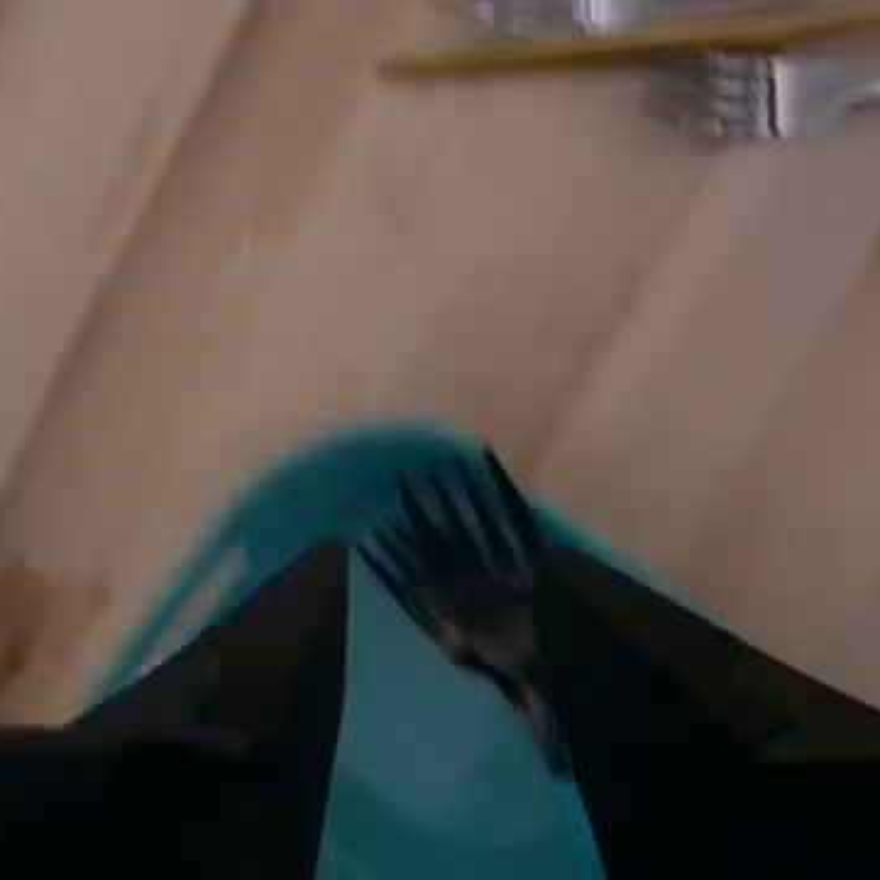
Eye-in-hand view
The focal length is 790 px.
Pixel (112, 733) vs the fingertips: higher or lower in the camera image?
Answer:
lower
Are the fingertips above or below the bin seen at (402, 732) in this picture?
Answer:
above
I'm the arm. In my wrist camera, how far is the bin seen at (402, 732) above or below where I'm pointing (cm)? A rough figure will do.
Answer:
10 down
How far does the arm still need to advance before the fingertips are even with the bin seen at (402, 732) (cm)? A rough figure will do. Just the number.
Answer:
9
